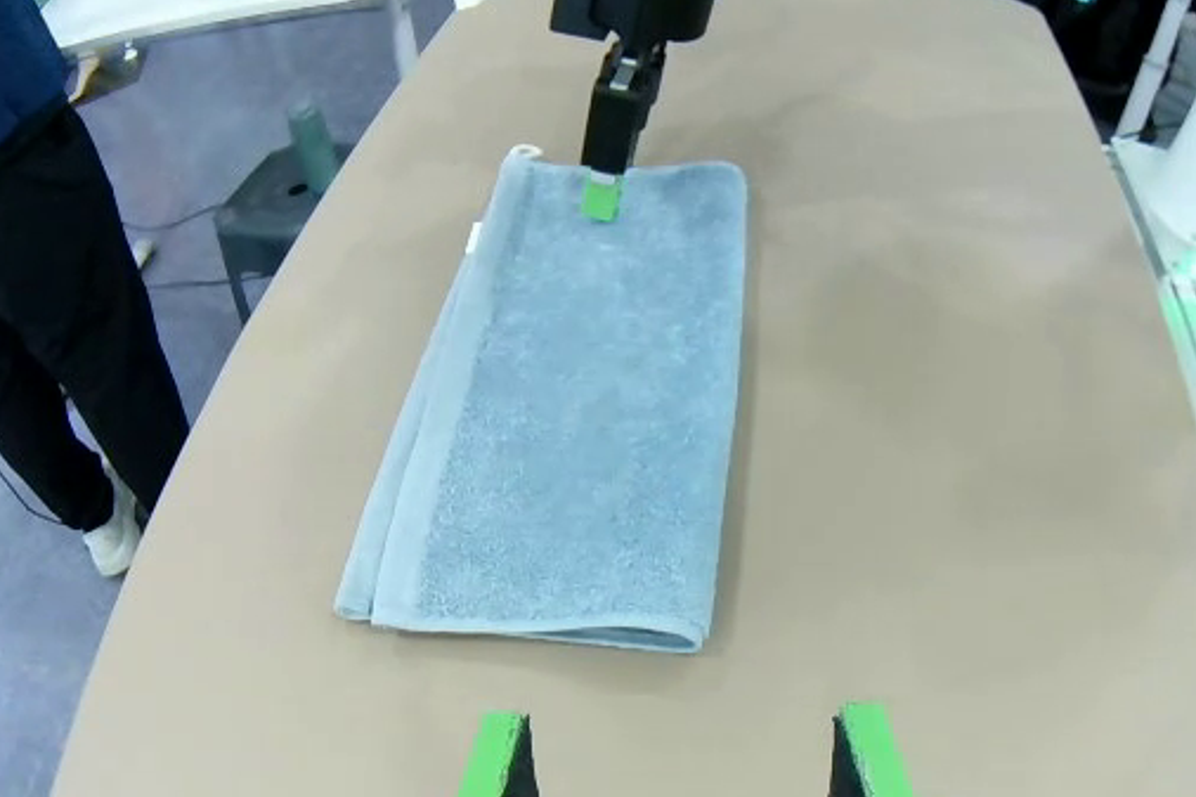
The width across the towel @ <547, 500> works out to 7.1 in.
